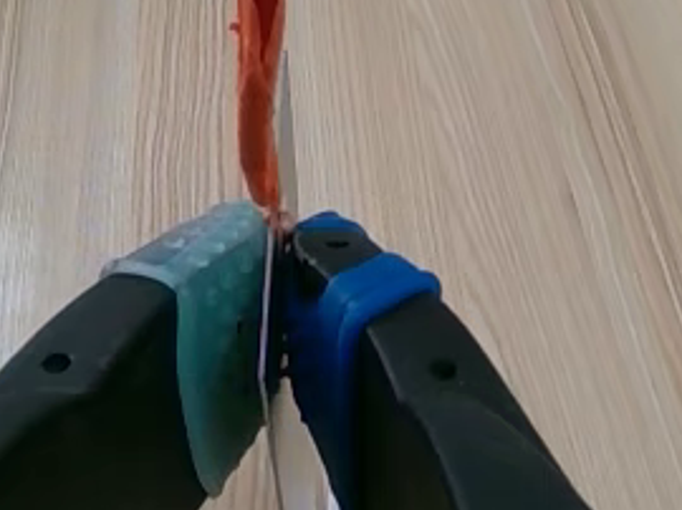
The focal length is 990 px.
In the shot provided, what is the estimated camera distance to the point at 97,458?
86 millimetres

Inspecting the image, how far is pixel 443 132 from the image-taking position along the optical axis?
1.745 ft

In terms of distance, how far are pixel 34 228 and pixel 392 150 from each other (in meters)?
0.187

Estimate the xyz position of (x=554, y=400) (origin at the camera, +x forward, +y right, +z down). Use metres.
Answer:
(0.440, 0.095, 0.065)

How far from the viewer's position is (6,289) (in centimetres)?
47.7

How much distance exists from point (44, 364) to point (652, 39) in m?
0.547

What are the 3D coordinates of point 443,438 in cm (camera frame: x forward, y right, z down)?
(7.9, 0.8, 1.4)

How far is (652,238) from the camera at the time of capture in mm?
491

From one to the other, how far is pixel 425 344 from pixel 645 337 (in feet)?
1.280

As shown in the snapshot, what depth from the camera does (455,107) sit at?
1.782 feet

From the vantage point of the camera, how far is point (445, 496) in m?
0.074

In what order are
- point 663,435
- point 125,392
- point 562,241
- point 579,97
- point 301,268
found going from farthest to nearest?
point 579,97, point 562,241, point 663,435, point 301,268, point 125,392

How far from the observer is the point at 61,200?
50.7 cm

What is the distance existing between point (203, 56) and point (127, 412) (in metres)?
0.497

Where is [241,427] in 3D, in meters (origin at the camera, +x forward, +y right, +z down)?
(0.119, -0.012, 0.020)

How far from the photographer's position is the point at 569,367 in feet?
1.476

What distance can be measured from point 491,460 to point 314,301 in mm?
37

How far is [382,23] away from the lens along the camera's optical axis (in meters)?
0.581

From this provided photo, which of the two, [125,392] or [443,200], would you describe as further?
[443,200]

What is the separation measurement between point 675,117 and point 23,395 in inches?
20.01

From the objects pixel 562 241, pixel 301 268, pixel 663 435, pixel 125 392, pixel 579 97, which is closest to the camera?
pixel 125 392

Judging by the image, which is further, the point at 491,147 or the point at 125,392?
the point at 491,147

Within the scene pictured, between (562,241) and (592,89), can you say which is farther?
(592,89)
